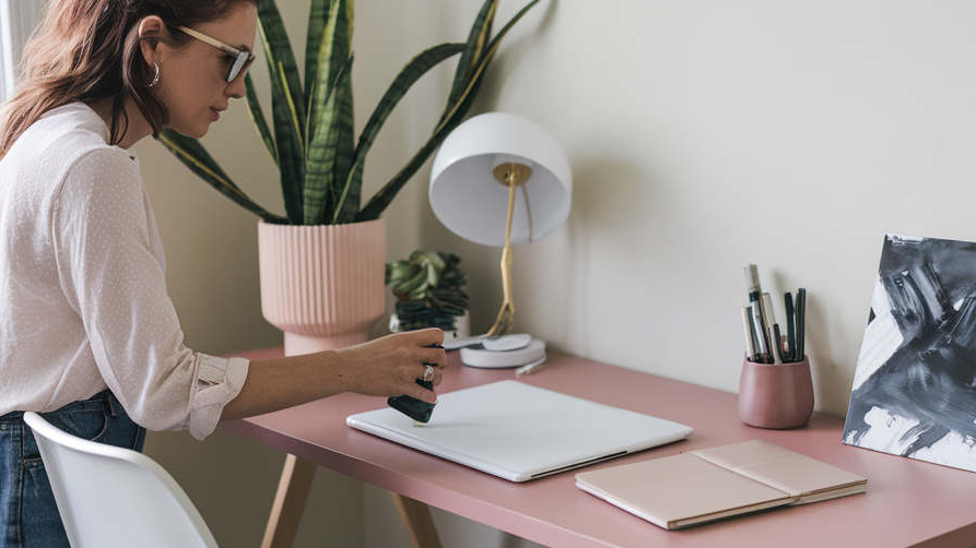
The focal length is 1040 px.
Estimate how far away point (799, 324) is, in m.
1.42
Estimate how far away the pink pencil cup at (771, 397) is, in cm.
138.7
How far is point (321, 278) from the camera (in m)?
1.75
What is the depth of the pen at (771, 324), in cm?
142.5
